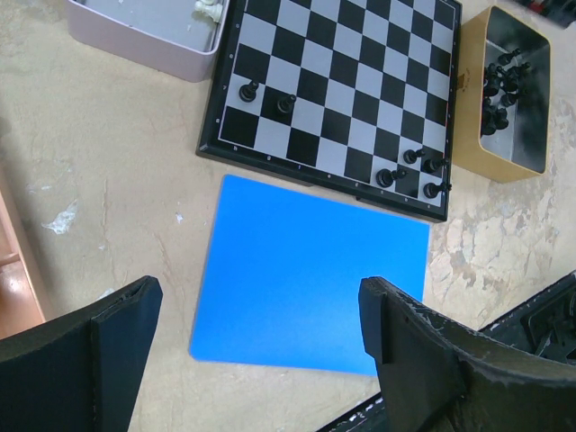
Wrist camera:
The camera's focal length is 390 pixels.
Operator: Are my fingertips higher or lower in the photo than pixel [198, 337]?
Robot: Higher.
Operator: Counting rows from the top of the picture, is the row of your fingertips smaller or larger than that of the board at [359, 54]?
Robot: Larger.
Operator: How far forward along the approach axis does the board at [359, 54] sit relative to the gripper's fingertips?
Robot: 0.319 metres.
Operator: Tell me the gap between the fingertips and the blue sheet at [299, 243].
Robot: 0.217 metres.
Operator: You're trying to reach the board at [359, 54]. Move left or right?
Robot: Right.
